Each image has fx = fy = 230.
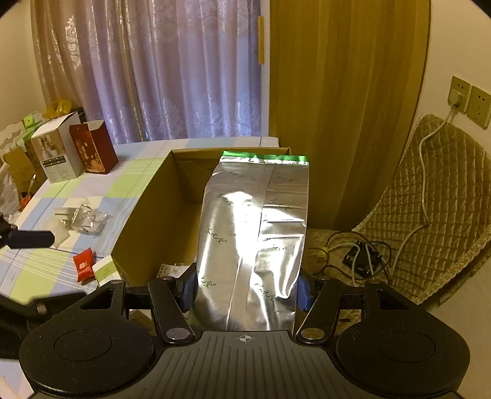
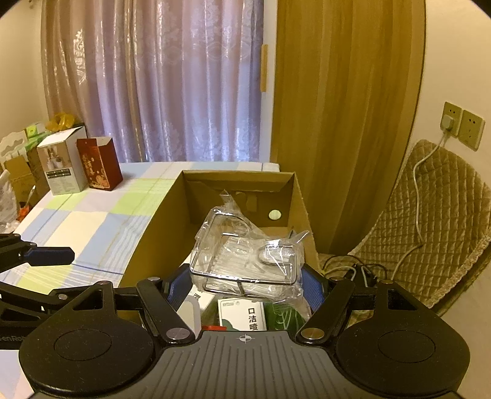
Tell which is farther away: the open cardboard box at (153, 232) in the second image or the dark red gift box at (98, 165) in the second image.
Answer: dark red gift box
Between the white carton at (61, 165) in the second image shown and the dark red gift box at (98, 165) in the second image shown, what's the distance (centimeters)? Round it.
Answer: 14
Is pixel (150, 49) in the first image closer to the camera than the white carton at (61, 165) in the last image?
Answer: nope
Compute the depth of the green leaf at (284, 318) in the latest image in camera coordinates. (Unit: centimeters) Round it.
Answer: 23
